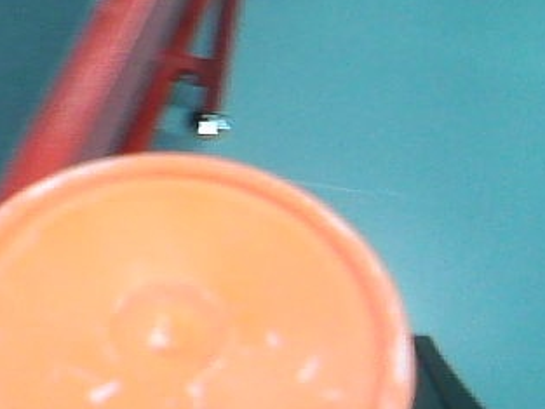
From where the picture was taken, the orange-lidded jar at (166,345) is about 9.0 cm away.
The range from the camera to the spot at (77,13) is 58.9 cm.
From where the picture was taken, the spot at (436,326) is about 169.7 cm away.
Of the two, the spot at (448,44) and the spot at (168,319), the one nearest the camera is the spot at (168,319).
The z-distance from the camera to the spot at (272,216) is 10.1 cm.
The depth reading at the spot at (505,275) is 179.3 cm.
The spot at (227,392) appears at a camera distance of 8.9 cm.
